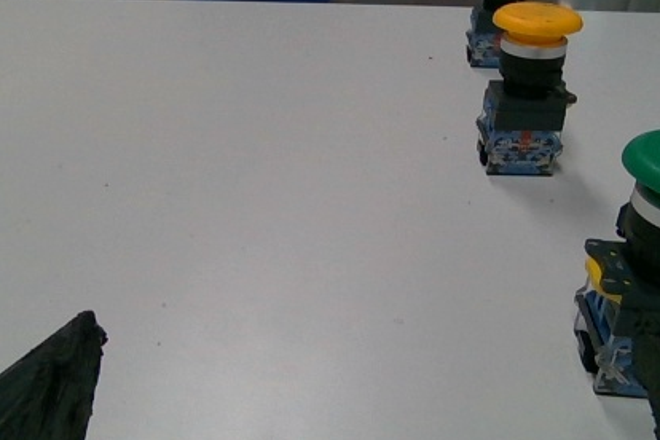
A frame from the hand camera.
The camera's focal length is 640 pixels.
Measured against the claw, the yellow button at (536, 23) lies right.
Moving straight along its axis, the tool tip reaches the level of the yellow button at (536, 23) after 19.1 cm.
